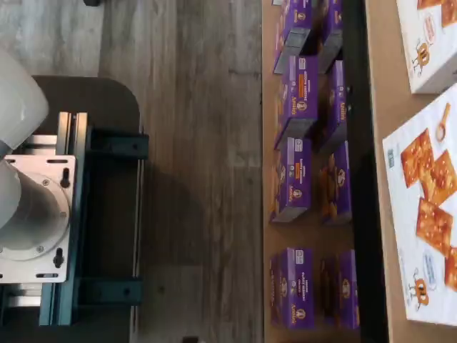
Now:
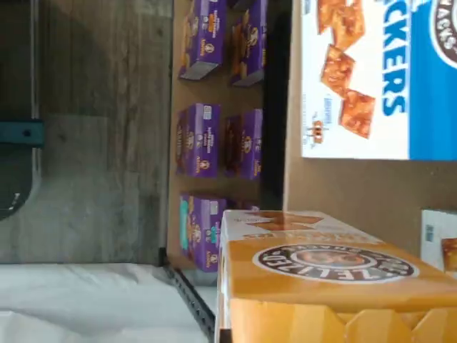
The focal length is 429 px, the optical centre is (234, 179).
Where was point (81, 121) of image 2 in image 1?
[179, 271]
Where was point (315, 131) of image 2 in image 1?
[418, 290]
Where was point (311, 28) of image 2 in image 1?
[398, 182]
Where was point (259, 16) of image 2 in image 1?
[344, 160]
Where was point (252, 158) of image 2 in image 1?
[352, 303]
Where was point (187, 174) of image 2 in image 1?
[283, 324]
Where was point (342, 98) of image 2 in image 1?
[444, 256]
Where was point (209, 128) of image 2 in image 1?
[302, 273]
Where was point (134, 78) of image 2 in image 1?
[227, 226]
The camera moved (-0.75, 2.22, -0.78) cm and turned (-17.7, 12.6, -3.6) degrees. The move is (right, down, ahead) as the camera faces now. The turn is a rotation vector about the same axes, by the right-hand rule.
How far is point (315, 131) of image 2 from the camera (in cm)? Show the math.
Match in image 1: (418, 290)
Lens distortion: small
Without the rotation = (418, 290) rotated by (17.7, -12.6, 3.6) degrees = (307, 159)
Shift in y = 159 - 131 = 28 px
Pixels from centre = 159 - 179 = -20 px
Depth = (focal length * move down - pixels from centre * move ahead) / shift = (429 * 2.22 - (-20) * (-0.78)) / 28 = (952.38 - 15.6) / 28 = 936.78 / 28 = 33.5 cm
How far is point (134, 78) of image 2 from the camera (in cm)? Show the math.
Match in image 1: (227, 226)
Lens distortion: small
Without the rotation = (227, 226) rotated by (17.7, -12.6, 3.6) degrees = (130, 87)
Shift in y = 87 - 78 = 9 px, too small to triangulate
Depth ~ 103.2 cm
